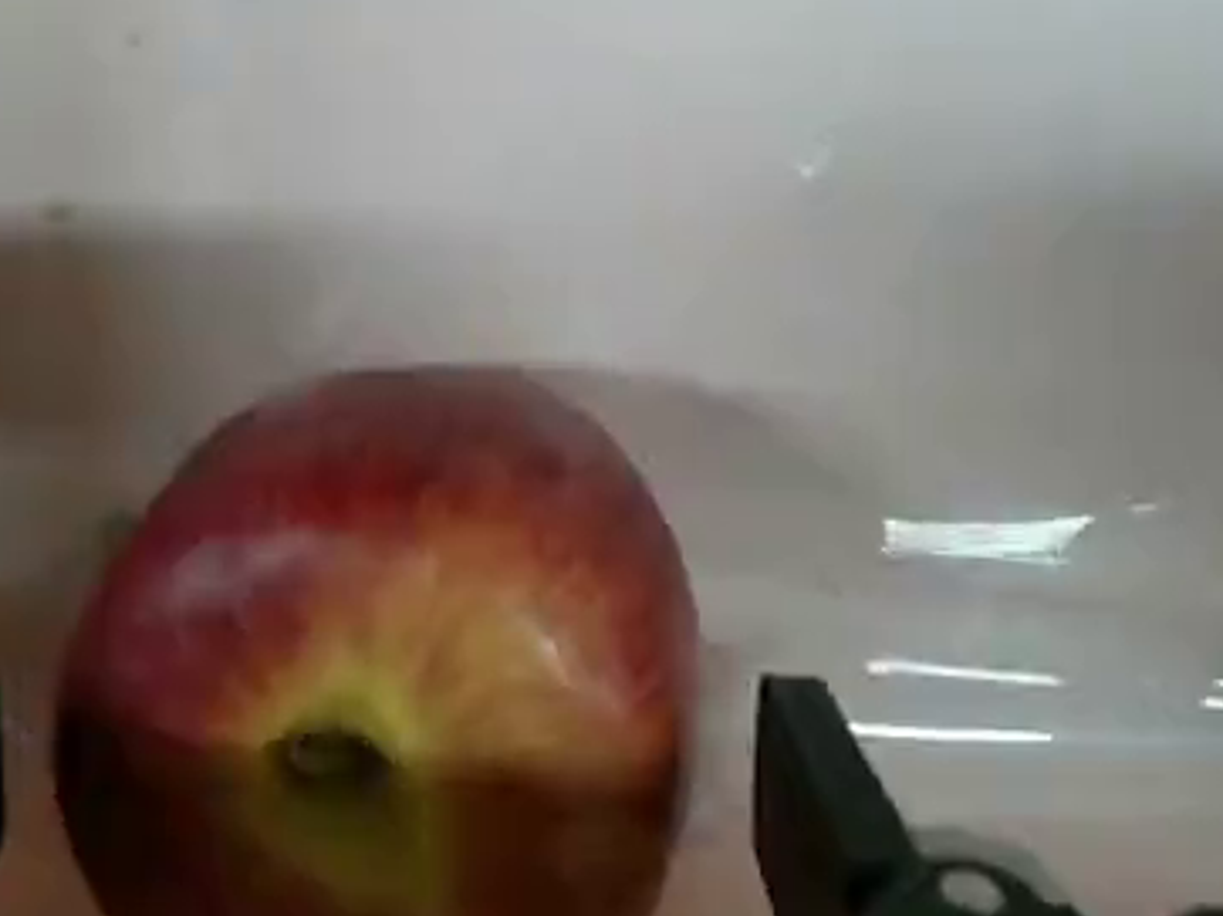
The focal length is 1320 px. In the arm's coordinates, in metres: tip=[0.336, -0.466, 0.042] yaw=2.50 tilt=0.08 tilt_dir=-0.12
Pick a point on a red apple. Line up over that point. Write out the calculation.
Red apple: at (383, 691)
Spot straight below the gripper: (385, 697)
Offset right in the picture ≈ 0.002 m
Offset up in the picture ≈ 0.012 m
Picture right, in the arm's axes = (cos(yaw), sin(yaw)) = (cos(2.50), sin(2.50)) = (-0.801, 0.598)
Picture up, in the arm's axes = (-sin(yaw), cos(yaw)) = (-0.598, -0.801)
Move = offset right × picture right + offset up × picture up = 0.002 × (-0.801, 0.598) + 0.012 × (-0.598, -0.801) = (-0.009, -0.008) m
Target = tip + move = (0.336, -0.466) + (-0.009, -0.008) = (0.327, -0.474) m
Length of the move = √((-0.009)² + (-0.008)²) = 0.012 m
Already lined up (within 0.02 m)? 0.012 < 0.02, so yes
